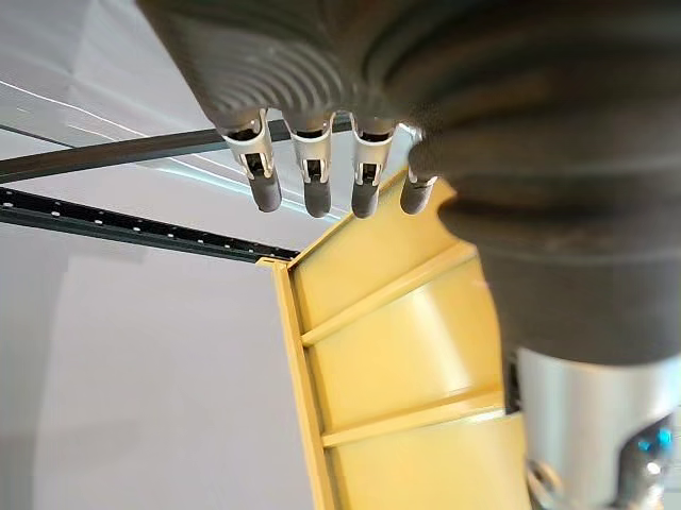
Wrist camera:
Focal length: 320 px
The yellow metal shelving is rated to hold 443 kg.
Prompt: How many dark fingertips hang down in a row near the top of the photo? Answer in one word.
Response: Four

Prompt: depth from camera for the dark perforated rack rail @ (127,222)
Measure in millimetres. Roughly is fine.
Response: 517 mm

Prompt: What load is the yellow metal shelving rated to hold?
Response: 443 kg

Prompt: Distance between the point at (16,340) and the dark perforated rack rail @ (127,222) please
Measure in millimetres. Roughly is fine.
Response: 361 mm

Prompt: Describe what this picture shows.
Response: A robotic hand with dark fingertips and silver joints is seen close up in front of yellow metal panels, dark rails and a pale grey surface.

